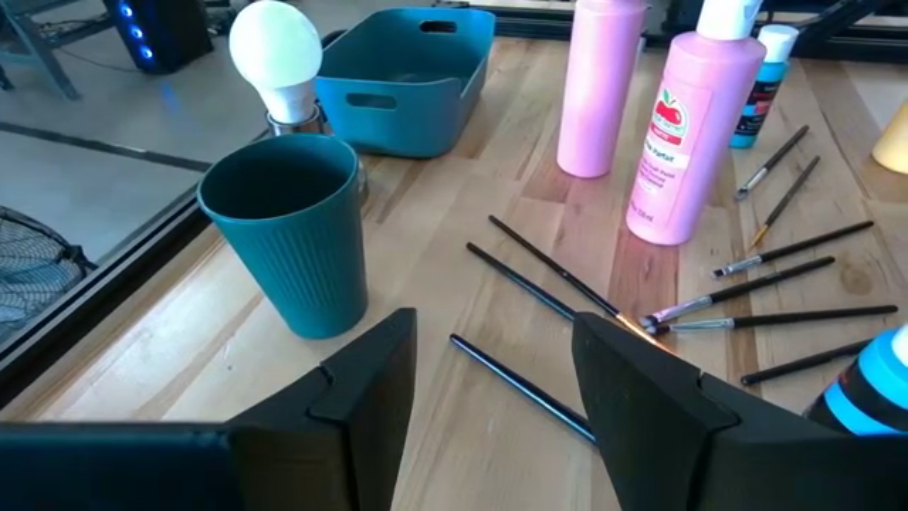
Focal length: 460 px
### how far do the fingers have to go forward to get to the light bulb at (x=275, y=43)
22.2 cm.

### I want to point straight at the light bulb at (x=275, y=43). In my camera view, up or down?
Up.

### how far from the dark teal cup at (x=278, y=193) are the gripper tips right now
21.2 cm.

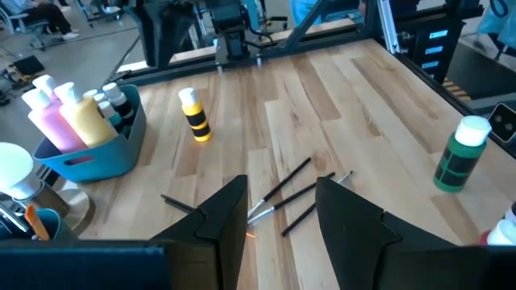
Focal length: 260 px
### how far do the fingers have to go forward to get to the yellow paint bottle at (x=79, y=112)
27.8 cm.

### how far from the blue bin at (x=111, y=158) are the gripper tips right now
40.6 cm.

